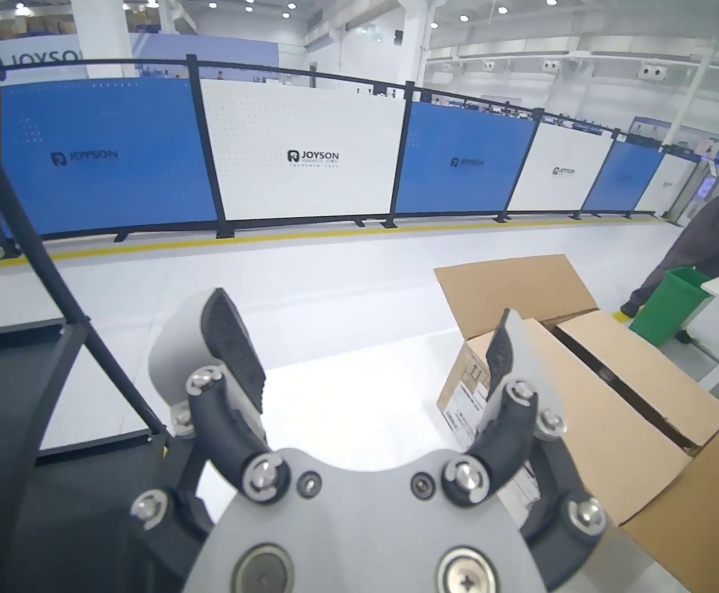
(1) Estimate the distance that separates pixel 286,272 and pixel 264,228.
(a) 0.71 meters
(b) 1.11 meters
(c) 1.75 meters
Solution: (a)
(2) Am I right that pixel 264,228 is closer to the camera than pixel 646,187, or not?
(a) Yes
(b) No
Solution: (a)
(3) How far is pixel 174,462 from where the picture was taken?
(a) 0.07 meters
(b) 0.03 meters
(c) 0.11 meters
(d) 0.04 meters
Solution: (a)
(4) how much farther is pixel 146,164 compared to pixel 363,460
(a) 2.13 meters
(b) 1.32 meters
(c) 3.44 meters
(d) 0.81 meters
Solution: (b)
(5) Find the depth of pixel 200,71.
(a) 2.50 meters
(b) 0.97 meters
(c) 1.56 meters
(d) 4.03 meters
Solution: (c)
(6) From the camera, how far is pixel 286,272?
(a) 2.77 meters
(b) 1.23 meters
(c) 1.84 meters
Solution: (c)
